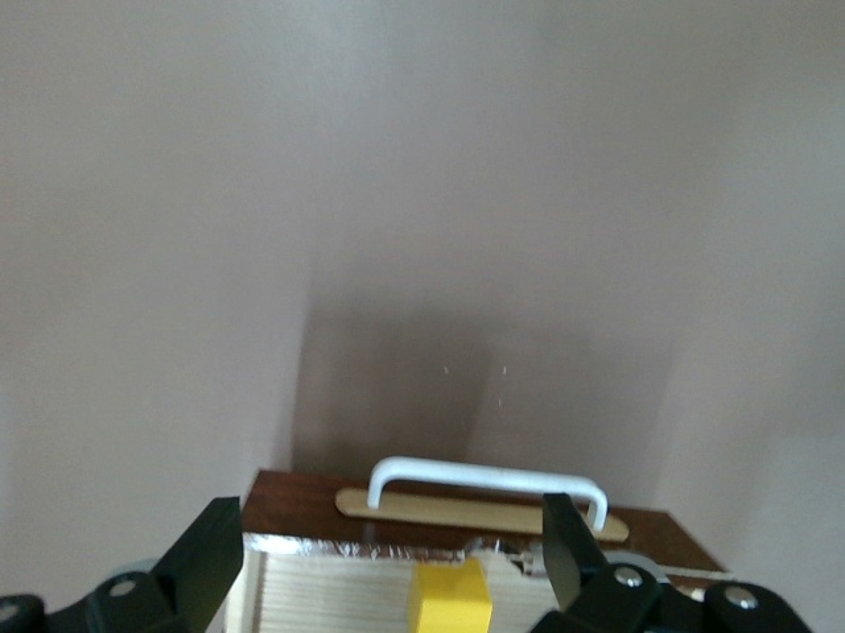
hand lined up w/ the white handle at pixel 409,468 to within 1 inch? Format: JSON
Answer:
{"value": false}
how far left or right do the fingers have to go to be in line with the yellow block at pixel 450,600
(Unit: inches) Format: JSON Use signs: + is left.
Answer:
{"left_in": -1.1}
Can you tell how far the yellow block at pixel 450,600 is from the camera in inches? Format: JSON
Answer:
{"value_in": 13.3}
